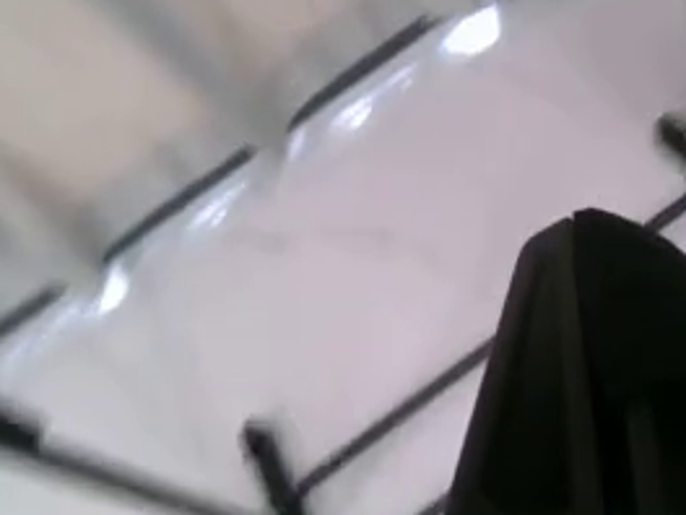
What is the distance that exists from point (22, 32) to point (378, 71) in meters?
0.539

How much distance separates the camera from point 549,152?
1.242 m

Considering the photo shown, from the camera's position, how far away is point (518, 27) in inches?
55.09

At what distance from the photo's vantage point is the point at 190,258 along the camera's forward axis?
1496mm

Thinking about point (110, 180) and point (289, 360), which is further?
point (110, 180)

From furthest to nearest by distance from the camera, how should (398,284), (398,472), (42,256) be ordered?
(42,256), (398,284), (398,472)

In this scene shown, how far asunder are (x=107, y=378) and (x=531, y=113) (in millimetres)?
800

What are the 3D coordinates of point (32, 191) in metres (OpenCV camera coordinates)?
(-0.482, -0.105, 1.468)

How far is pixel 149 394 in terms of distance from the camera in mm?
1392

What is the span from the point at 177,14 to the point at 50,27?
0.576 ft

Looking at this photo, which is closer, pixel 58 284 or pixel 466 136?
pixel 466 136

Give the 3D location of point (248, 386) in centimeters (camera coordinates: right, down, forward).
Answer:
(-13.3, 19.2, 130.3)

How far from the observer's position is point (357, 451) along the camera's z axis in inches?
45.29

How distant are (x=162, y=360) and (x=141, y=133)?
0.374 m

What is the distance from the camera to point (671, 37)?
4.043 feet

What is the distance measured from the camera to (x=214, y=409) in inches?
51.65

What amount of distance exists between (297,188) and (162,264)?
0.270 m

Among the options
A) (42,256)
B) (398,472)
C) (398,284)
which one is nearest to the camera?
(398,472)

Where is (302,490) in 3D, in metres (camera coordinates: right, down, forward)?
(-0.049, 0.313, 1.159)

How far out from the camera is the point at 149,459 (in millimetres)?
1330

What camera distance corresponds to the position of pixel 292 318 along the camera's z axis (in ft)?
4.342

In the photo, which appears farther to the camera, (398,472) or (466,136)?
(466,136)

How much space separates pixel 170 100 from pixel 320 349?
493mm
